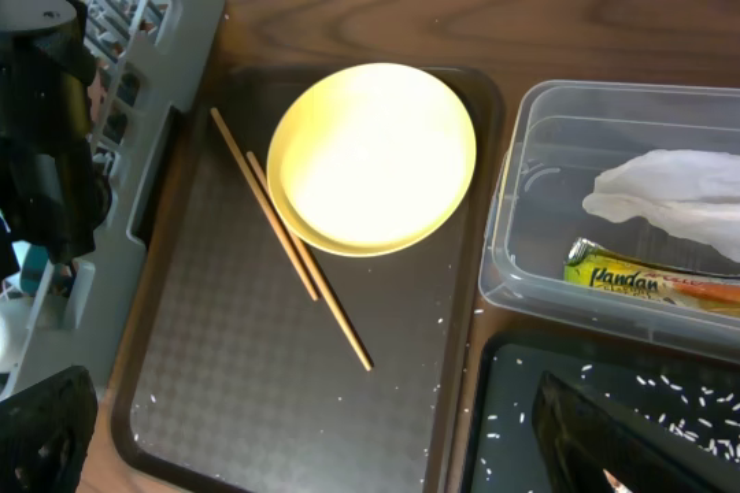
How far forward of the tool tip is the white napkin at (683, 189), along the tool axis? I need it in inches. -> In the gripper's forward direction, the gap from the tips to the white napkin at (683, 189) measures 8.5in.
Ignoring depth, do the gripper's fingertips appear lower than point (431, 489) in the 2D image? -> No.
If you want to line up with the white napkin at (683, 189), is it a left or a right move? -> Aligning the TCP with the white napkin at (683, 189) requires a shift to the right.
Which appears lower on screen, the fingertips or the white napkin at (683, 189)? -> In the photo, the fingertips appear lower than the white napkin at (683, 189).
